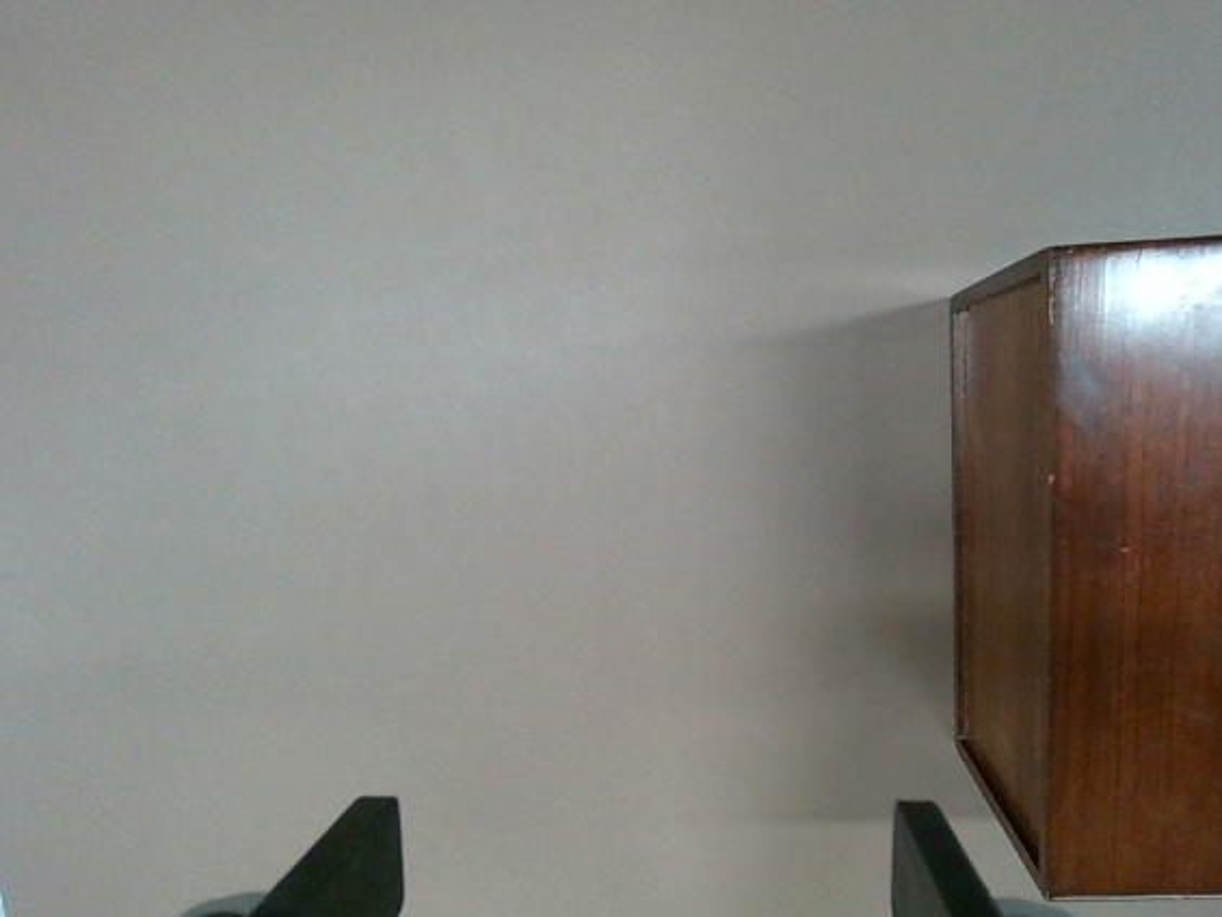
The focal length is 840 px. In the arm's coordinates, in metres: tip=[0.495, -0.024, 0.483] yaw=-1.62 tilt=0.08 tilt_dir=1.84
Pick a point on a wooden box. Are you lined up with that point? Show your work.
Wooden box: pixel (1171, 401)
Going straight down, the gripper lands at: (731, 538)
Error right in the image ~ 0.226 m
Error up in the image ~ 0.091 m
Image right, in the arm's axes = (cos(yaw), sin(yaw)) = (cos(-1.62), sin(-1.62)) = (-0.049, -0.999)
Image up, in the arm's axes = (-sin(yaw), cos(yaw)) = (0.999, -0.049)
Move = error right * image right + error up * image up = 0.226 * (-0.049, -0.999) + 0.091 * (0.999, -0.049) = (0.080, -0.230) m
New position = tip + move = (0.495, -0.024) + (0.080, -0.230) = (0.575, -0.254) m
Distance to move = sqrt(0.080**2 + (-0.230)**2) = 0.244 m
Lined up (within 0.02 m)? 0.244 >= 0.02, so no
